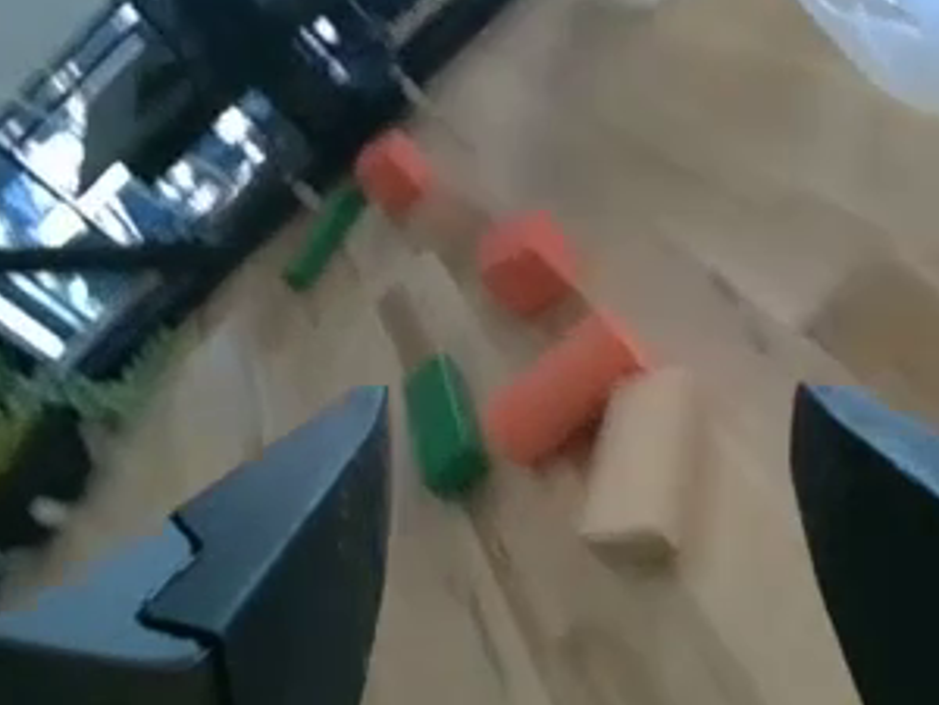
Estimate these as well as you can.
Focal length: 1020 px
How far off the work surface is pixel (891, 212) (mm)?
0
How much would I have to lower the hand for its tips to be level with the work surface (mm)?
166
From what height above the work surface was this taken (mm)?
235
